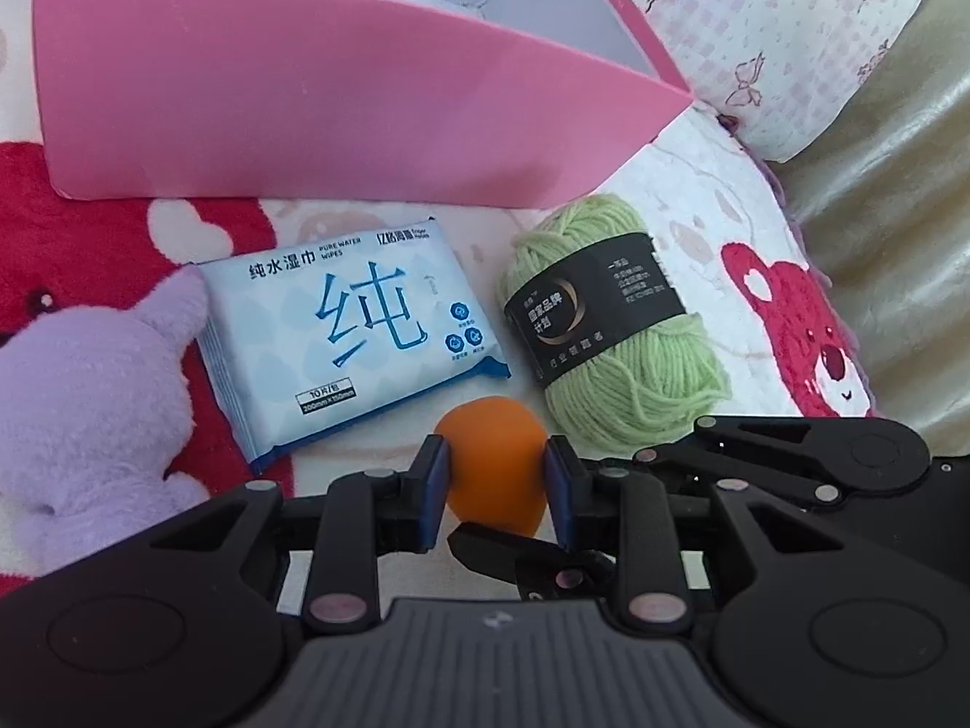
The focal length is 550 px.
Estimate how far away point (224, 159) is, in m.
0.19
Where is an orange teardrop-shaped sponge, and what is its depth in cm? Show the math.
Position in the image: (495, 438)
Edges: (490, 526), (491, 397)
Size in pixels = √((491 − 490)² + (526 − 397)²) = 129 px
Actual size ≈ 4.1 cm
Depth = focal length × actual size / size in pixels = 550 × 4.1 / 129 = 17.5 cm
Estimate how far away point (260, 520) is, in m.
0.08
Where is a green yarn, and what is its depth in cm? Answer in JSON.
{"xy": [641, 395], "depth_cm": 21.0}
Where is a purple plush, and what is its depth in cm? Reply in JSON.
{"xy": [82, 415], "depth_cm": 11.9}
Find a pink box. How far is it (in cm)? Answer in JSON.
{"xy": [349, 36], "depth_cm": 15.7}
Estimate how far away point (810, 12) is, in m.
0.45
